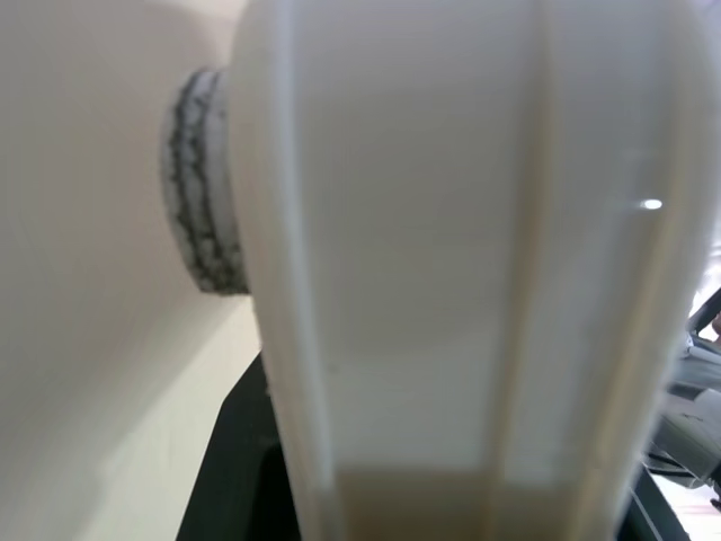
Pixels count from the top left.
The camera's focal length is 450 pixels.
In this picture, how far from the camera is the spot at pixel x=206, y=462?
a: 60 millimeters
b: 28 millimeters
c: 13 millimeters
a
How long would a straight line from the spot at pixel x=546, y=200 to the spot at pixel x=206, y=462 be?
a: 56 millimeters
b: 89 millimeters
a
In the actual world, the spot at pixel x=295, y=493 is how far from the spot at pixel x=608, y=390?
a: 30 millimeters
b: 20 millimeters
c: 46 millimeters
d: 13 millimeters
c
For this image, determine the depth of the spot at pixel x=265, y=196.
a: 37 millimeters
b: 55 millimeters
b
